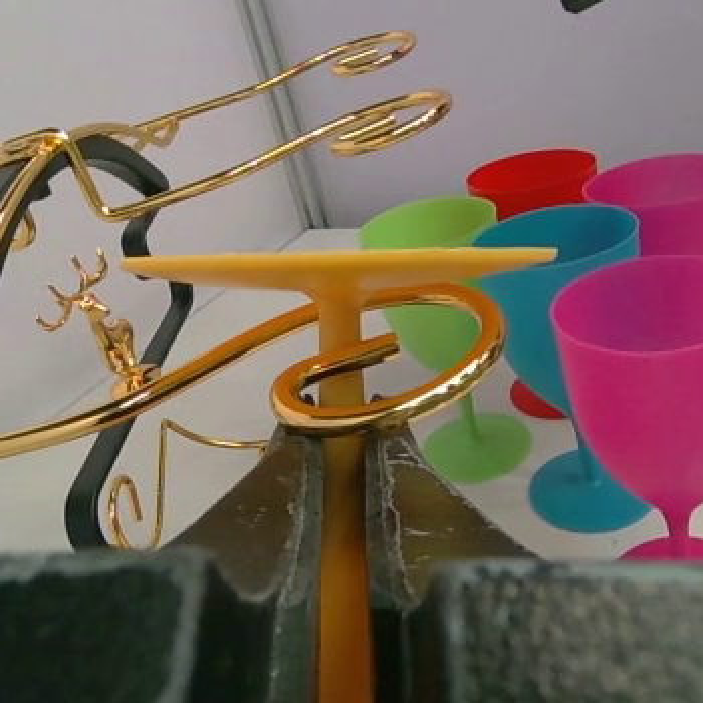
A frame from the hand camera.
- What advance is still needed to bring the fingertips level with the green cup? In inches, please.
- 7.5 in
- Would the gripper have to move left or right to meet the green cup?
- Right
